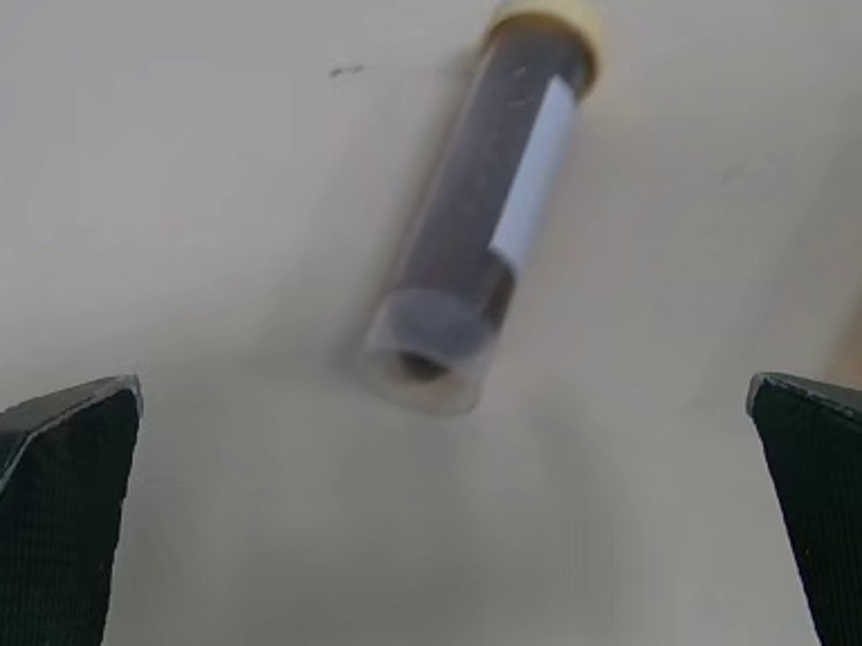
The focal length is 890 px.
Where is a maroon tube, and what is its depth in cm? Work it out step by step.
Location: (477, 202)
Opposite edges: (427, 181), (539, 222)
Size in pixels = sqrt((539 - 427)^2 + (222 - 181)^2) = 119 px
Real size: about 2.7 cm
Depth = focal length * real size / size in pixels = 890 * 2.7 / 119 = 20.2 cm
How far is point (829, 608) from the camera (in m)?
0.086
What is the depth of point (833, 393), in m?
0.090
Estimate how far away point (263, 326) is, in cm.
21.8
